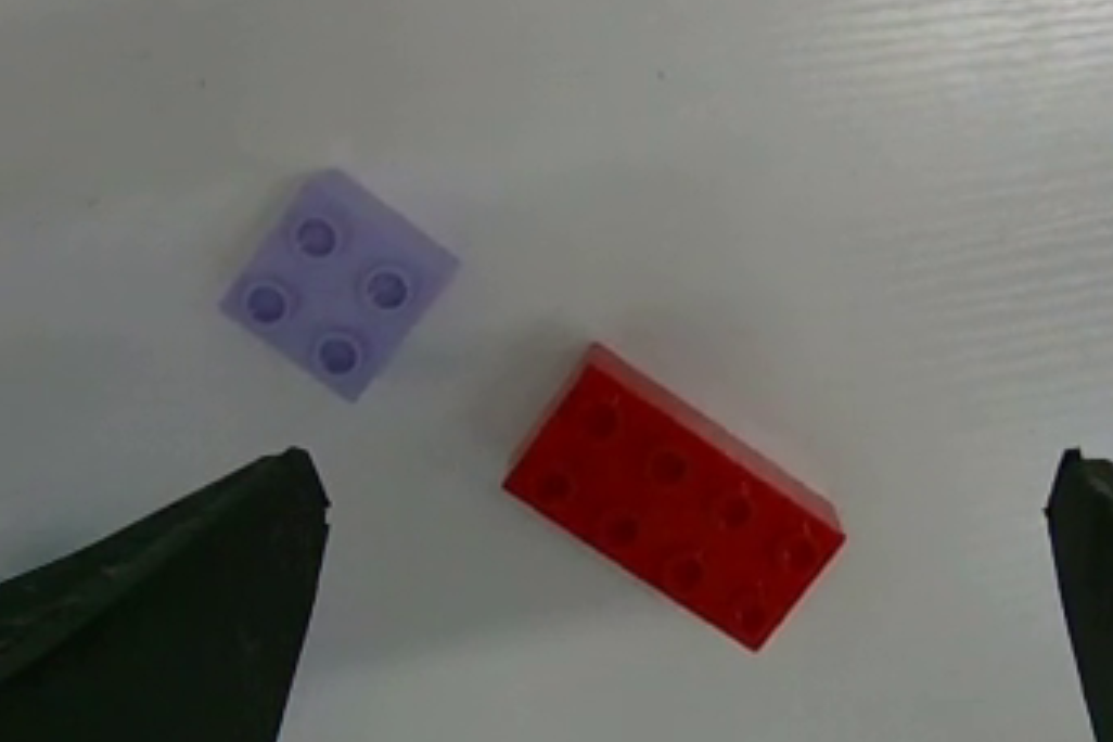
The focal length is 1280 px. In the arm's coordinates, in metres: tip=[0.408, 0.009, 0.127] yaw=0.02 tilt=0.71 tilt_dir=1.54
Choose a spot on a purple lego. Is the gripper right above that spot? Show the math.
Purple lego: at (346, 274)
Going straight down, the gripper lands at: (677, 326)
Offset right in the picture: about -0.062 m
Offset up in the picture: about 0.013 m
Picture right, in the arm's axes = (cos(yaw), sin(yaw)) = (cos(0.02), sin(0.02)) = (1.000, 0.020)
Picture up, in the arm's axes = (-sin(yaw), cos(yaw)) = (-0.020, 1.000)
Move = offset right * picture right + offset up * picture up = -0.062 * (1.000, 0.020) + 0.013 * (-0.020, 1.000) = (-0.062, 0.012) m
Target = tip + move = (0.408, 0.009) + (-0.062, 0.012) = (0.346, 0.021) m
Distance to move = sqrt((-0.062)^2 + 0.012^2) = 0.063 m
Lined up (within 0.02 m)? 0.063 >= 0.02, so no
